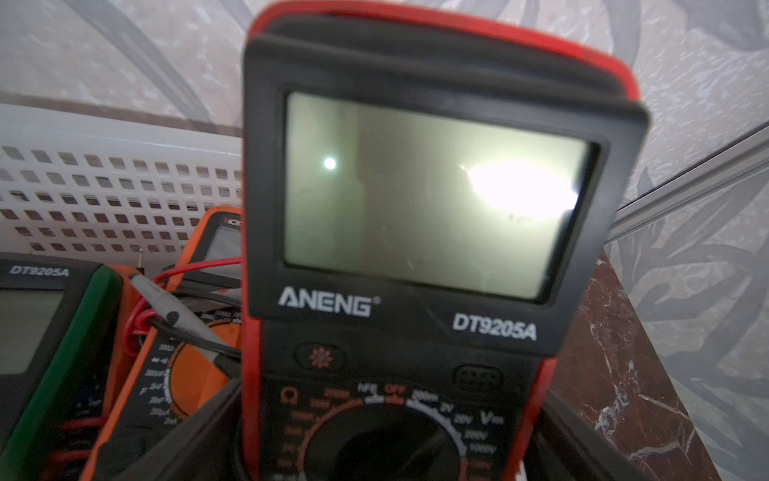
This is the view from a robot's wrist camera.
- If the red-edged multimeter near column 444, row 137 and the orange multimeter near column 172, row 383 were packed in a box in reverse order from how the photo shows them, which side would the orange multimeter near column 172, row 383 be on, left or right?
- Right.
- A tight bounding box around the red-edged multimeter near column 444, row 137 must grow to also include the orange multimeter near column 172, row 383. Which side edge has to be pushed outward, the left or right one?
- Left.
